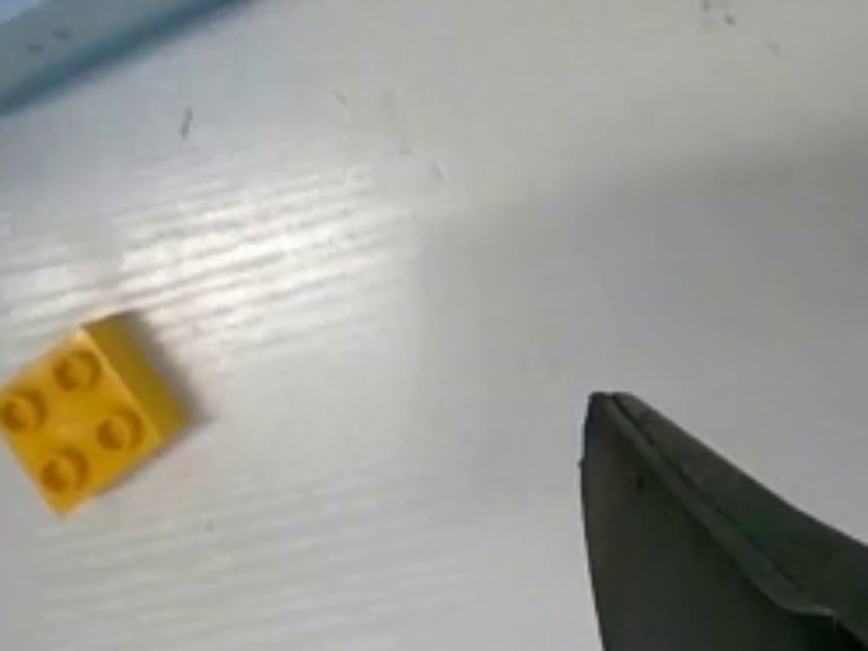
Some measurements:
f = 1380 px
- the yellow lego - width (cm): 4
